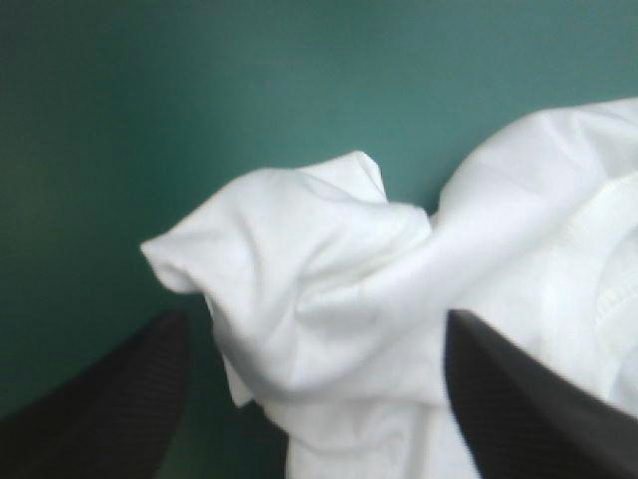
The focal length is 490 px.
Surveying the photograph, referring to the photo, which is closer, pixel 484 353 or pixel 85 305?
pixel 484 353

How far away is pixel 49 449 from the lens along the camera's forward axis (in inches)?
2.52

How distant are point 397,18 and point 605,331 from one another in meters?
0.192

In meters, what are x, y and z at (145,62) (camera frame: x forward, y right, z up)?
(0.270, -0.092, 0.083)

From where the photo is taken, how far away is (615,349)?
0.234 meters

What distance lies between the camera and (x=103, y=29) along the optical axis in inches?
10.80

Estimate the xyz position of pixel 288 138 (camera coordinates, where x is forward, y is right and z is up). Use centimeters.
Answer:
(26.0, -1.4, 4.1)

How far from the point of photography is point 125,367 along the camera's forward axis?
8.8 cm

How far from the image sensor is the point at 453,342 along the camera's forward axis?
113mm

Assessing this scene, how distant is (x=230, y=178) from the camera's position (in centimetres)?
25.6

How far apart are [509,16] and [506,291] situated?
0.151m

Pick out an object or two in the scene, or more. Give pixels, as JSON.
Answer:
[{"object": "bunched sleeve", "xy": [298, 269]}]

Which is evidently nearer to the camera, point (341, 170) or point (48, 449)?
point (48, 449)

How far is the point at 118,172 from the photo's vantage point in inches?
10.12

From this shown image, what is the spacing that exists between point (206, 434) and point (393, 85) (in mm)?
198

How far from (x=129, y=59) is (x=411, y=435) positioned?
0.240m

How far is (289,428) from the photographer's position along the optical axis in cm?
22.2

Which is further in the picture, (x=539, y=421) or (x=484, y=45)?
(x=484, y=45)
